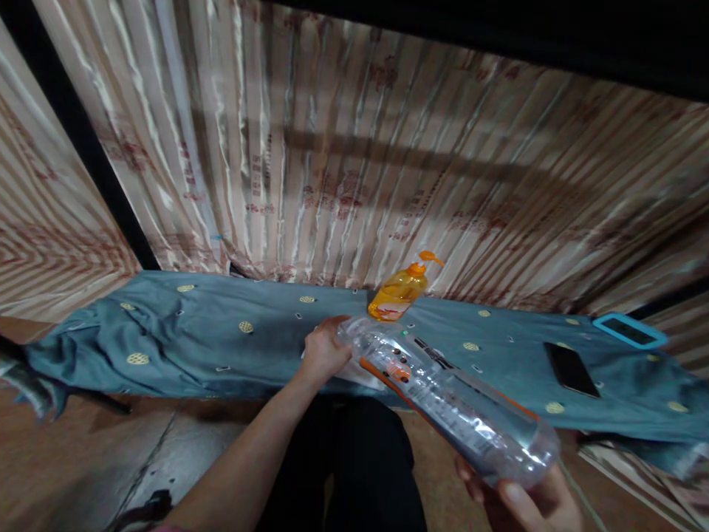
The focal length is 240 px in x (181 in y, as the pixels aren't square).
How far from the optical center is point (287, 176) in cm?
81.4

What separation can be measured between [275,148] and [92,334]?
2.576 ft

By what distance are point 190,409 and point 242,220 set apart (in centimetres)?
85.2

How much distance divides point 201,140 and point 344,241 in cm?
62.8

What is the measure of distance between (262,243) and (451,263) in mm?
804

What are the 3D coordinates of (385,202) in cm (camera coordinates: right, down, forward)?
(10.8, -30.2, 87.5)

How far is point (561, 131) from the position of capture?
75.2 centimetres

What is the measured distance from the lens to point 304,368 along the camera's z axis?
1.043 feet

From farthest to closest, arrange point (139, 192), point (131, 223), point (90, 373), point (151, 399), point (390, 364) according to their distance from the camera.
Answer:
point (139, 192)
point (151, 399)
point (131, 223)
point (90, 373)
point (390, 364)

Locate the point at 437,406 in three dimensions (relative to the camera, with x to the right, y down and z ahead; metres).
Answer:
(0.079, 0.179, 0.228)

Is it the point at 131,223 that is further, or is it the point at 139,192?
the point at 139,192

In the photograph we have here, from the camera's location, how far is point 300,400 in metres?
0.278

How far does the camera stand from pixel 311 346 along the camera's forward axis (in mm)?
336

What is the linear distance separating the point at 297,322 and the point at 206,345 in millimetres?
196

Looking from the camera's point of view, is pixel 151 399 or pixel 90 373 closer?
pixel 90 373

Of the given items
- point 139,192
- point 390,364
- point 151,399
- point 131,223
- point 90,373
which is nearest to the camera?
point 390,364

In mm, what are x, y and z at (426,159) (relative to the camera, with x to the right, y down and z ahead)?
(224, -443, 782)

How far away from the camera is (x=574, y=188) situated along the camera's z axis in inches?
37.41

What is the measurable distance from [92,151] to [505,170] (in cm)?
105.0

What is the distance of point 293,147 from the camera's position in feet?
2.474

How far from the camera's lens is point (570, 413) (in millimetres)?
521

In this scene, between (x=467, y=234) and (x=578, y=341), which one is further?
(x=467, y=234)

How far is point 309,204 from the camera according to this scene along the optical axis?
86.8 cm
